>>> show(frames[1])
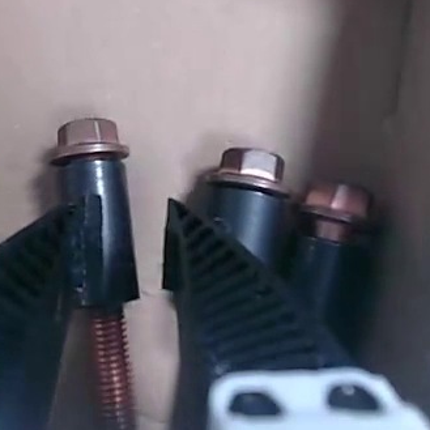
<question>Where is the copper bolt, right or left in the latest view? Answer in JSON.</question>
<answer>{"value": "right"}</answer>
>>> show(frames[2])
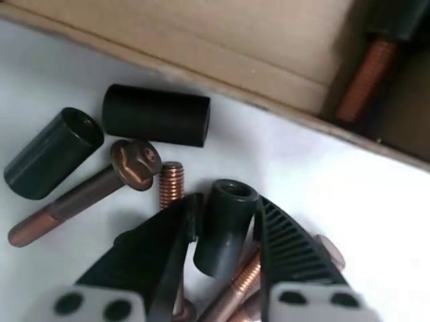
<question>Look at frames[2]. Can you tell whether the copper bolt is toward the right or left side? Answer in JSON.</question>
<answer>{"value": "left"}</answer>
